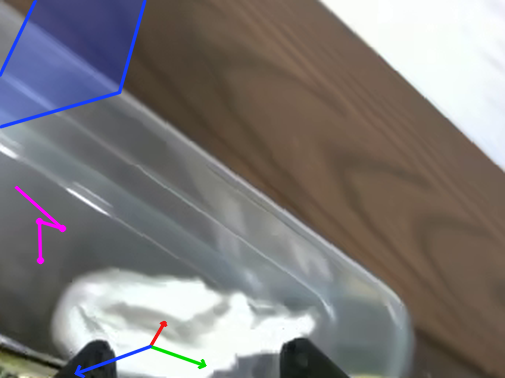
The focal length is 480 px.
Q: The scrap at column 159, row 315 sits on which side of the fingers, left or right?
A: Left.
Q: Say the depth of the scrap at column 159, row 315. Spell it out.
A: Twenty-two centimetres.
